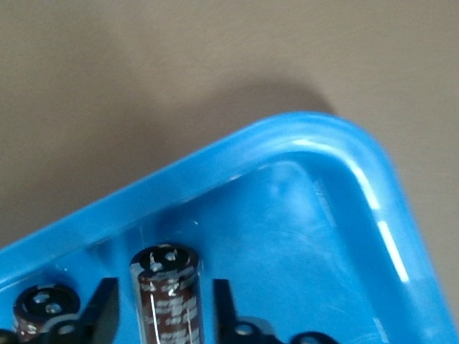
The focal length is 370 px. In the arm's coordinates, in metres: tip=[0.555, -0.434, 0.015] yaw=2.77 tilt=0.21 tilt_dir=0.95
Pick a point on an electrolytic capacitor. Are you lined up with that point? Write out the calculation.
Electrolytic capacitor: pixel (163, 268)
Where the gripper would land: (164, 312)
Offset right in the picture ≈ 0.001 m
Offset up in the picture ≈ 0.027 m
Picture right, in the arm's axes = (cos(yaw), sin(yaw)) = (cos(2.77), sin(2.77)) = (-0.932, 0.363)
Picture up, in the arm's axes = (-sin(yaw), cos(yaw)) = (-0.363, -0.932)
Move = offset right * picture right + offset up * picture up = 0.001 * (-0.932, 0.363) + 0.027 * (-0.363, -0.932) = (-0.011, -0.025) m
Target = tip + move = (0.555, -0.434) + (-0.011, -0.025) = (0.544, -0.459) m
Distance to move = sqrt((-0.011)^2 + (-0.025)^2) = 0.027 m
Lined up (within 0.02 m)? 0.027 >= 0.02, so no
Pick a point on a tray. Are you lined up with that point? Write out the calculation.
Tray: pixel (292, 210)
Where the gripper would land: (164, 312)
Offset right in the picture ≈ 0.056 m
Offset up in the picture ≈ 0.042 m
Picture right, in the arm's axes = (cos(yaw), sin(yaw)) = (cos(2.77), sin(2.77)) = (-0.932, 0.363)
Picture up, in the arm's axes = (-sin(yaw), cos(yaw)) = (-0.363, -0.932)
Move = offset right * picture right + offset up * picture up = 0.056 * (-0.932, 0.363) + 0.042 * (-0.363, -0.932) = (-0.067, -0.019) m
Target = tip + move = (0.555, -0.434) + (-0.067, -0.019) = (0.488, -0.453) m
Distance to move = sqrt((-0.067)^2 + (-0.019)^2) = 0.070 m
Lined up (within 0.02 m)? 0.070 >= 0.02, so no
